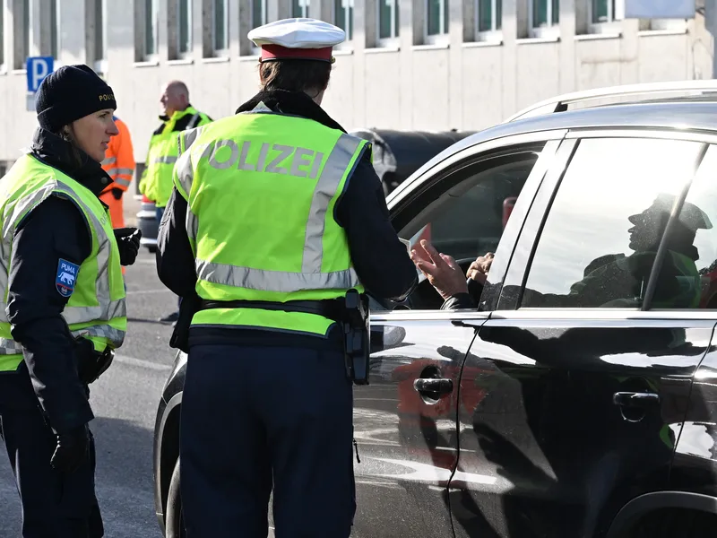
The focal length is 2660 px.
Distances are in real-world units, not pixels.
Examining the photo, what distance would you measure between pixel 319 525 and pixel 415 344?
100cm

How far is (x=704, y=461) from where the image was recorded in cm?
543

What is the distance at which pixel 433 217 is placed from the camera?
784 cm

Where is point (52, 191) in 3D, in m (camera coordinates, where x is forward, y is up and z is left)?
(6.84, 0.20, 0.79)

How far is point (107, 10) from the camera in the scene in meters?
54.1

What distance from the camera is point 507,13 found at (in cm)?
4084

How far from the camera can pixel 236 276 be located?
6163 mm

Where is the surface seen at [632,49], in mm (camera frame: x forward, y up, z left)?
(37678, 3108, -3883)

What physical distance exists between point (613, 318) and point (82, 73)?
1.94 metres

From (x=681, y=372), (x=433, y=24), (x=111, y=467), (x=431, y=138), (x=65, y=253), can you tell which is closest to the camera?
(x=681, y=372)

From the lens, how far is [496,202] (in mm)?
9391

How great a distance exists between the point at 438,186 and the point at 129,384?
9.19 metres

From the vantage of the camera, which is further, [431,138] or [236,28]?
[236,28]

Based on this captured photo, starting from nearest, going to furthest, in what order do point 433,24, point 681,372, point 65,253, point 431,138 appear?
point 681,372
point 65,253
point 431,138
point 433,24

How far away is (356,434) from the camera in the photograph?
23.8ft

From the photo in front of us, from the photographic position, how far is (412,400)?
272 inches

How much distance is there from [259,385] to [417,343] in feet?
3.41

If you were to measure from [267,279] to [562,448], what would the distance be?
78 cm

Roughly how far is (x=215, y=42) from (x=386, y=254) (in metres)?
44.8

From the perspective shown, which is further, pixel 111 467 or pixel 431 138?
pixel 431 138

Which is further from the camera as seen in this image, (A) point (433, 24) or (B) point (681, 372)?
(A) point (433, 24)

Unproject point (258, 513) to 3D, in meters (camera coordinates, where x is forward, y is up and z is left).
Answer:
(6.34, -0.58, 0.24)

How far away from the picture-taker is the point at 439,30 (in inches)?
1727
